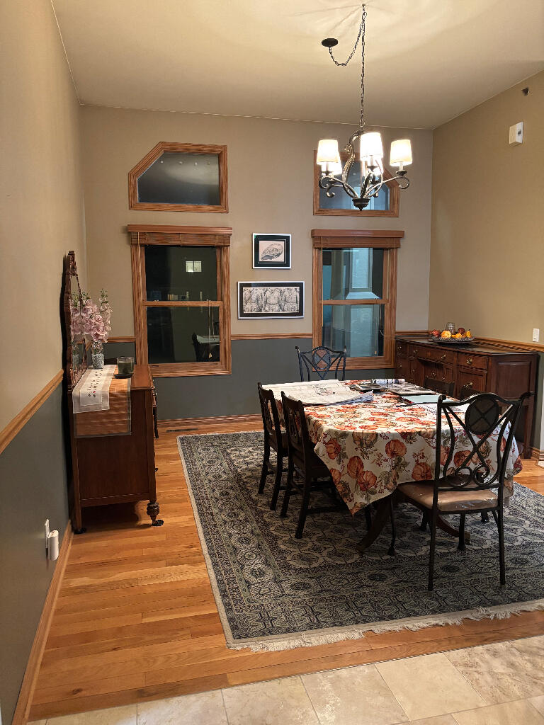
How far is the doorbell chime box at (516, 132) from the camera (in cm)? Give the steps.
Opposite edges: (516, 123), (516, 144)
Real span ≈ 20.2 cm
Span in the image = 144 − 123 = 21 px
Focal length ≈ 540 px
Depth = focal length × real span ÷ span in the image = 540 × 20.2 ÷ 21 = 519.4 cm
